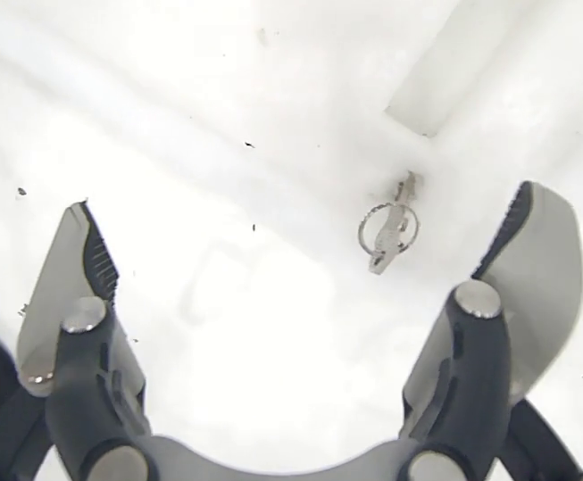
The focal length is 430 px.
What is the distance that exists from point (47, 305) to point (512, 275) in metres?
0.099

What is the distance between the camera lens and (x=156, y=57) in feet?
0.522

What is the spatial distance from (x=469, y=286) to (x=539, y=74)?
0.088 metres

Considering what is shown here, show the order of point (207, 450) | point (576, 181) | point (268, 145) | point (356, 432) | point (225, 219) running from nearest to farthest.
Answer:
point (576, 181), point (268, 145), point (225, 219), point (356, 432), point (207, 450)

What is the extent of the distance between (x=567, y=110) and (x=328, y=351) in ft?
0.527

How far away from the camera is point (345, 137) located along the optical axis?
160 millimetres

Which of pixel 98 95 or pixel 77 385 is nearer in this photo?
pixel 77 385

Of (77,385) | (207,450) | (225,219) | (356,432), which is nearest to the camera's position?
(77,385)

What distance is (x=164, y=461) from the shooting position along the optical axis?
0.065 metres

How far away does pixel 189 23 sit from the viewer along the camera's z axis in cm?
14.6

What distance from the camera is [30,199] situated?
0.234 meters

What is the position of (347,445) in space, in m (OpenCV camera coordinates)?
(0.033, 0.121, 0.263)

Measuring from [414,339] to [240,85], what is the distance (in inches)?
5.86

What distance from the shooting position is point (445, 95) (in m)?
0.137

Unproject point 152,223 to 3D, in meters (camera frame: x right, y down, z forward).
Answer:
(-0.073, -0.009, 0.223)

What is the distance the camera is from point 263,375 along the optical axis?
0.253 metres

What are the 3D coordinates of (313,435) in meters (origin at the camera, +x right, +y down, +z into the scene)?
(0.013, 0.115, 0.265)

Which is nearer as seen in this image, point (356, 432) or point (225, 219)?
point (225, 219)

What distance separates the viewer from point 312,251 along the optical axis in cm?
20.9

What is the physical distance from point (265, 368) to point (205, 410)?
0.058 meters

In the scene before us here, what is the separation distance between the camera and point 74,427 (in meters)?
0.071

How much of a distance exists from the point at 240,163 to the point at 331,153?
4.3 centimetres

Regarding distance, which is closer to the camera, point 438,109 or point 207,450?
point 438,109
